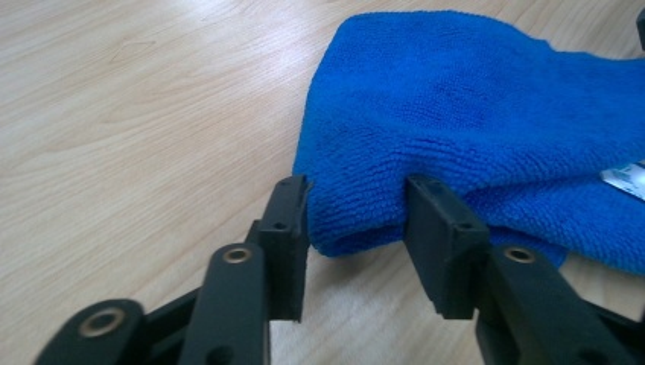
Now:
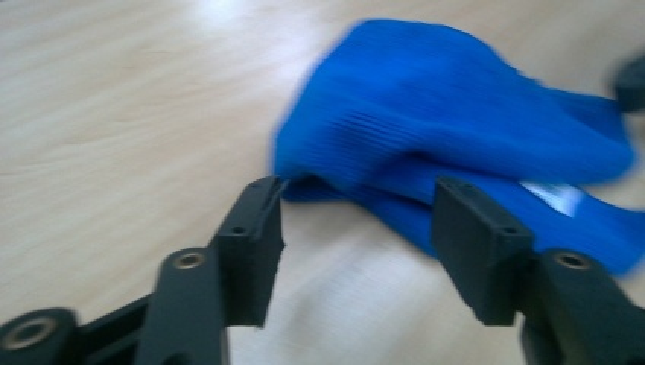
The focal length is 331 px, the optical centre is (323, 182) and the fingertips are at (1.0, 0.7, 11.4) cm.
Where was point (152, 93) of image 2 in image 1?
[140, 89]
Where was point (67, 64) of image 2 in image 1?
[42, 61]
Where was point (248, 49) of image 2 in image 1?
[243, 34]
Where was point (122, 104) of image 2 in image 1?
[106, 103]
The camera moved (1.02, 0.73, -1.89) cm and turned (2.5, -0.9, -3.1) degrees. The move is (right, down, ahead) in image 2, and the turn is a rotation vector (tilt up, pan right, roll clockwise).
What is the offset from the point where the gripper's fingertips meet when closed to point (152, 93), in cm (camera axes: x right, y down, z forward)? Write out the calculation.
Same point in image 1: (140, 89)
Lens distortion: small
Corrected for the turn = (140, 89) rotated by (-2.5, 0.9, 3.1) degrees = (154, 96)
Disparity in y = 96 − 93 = 3 px, too small to triangulate
Estimated depth ≈ 22.1 cm
Right of the camera = (x − centre x) × depth / focal length = (152 − 323) × 22.1 / 331 = -11.4 cm
Down from the camera = (y − centre y) × depth / focal length = (93 − 182) × 22.1 / 331 = -5.9 cm
Offset = (right, down, depth) − fingertips = (-11.4, -5.9, 22.1) − (1.0, 0.7, 11.4) = (-12.4, -6.6, 10.7) cm
If I closed now, would that point be between the fingertips? no
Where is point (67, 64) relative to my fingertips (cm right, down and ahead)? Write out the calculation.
Same point in image 1: (42, 61)
Lens distortion: small
Corrected for the turn = (42, 61) rotated by (-2.5, 0.9, 3.1) degrees = (61, 64)
Disparity in x = 61 − 67 = -6 px, too small to triangulate
Estimated depth ≈ 24.3 cm
Right of the camera ≈ -19.0 cm
Down from the camera ≈ -8.8 cm
Offset = (right, down, depth) − fingertips = (-19.0, -8.8, 24.3) − (1.0, 0.7, 11.4) = (-20.0, -9.5, 12.9) cm
If I closed now, would that point be between the fingertips? no
